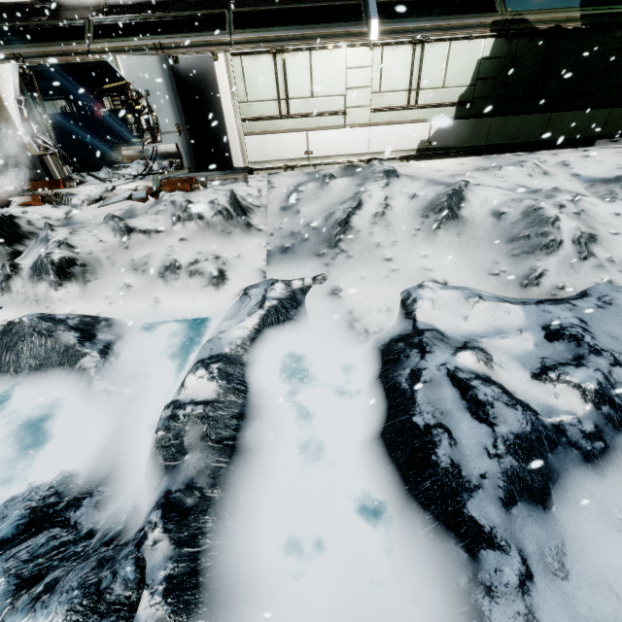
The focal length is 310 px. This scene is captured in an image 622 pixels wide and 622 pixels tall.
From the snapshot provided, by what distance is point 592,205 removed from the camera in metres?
6.12

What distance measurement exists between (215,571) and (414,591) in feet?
5.37

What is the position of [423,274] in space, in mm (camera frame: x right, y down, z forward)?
(2047, -665, 5672)

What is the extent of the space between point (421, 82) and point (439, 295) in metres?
6.85

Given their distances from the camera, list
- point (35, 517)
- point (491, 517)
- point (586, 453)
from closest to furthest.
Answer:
1. point (491, 517)
2. point (35, 517)
3. point (586, 453)

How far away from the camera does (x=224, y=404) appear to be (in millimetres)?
3641

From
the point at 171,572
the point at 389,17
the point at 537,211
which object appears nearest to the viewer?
the point at 171,572

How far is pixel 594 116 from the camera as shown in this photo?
9281 millimetres

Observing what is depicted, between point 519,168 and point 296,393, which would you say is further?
point 519,168

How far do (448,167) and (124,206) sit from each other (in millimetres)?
8985

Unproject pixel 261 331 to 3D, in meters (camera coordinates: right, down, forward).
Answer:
(-0.77, 0.33, 4.90)

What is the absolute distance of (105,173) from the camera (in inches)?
369

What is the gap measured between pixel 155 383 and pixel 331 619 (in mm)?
3371

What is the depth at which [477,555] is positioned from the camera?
248 centimetres

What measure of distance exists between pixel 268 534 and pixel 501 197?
7.34 meters

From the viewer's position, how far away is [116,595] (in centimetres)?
227

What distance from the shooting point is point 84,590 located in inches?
86.6

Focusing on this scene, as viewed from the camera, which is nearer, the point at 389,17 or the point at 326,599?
the point at 326,599

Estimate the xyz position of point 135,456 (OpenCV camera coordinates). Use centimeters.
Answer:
(-200, 166, 355)

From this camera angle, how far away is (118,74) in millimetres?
14305

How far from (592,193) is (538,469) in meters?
7.80

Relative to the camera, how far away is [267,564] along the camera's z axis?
2750mm

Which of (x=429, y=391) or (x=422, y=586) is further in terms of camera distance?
(x=429, y=391)
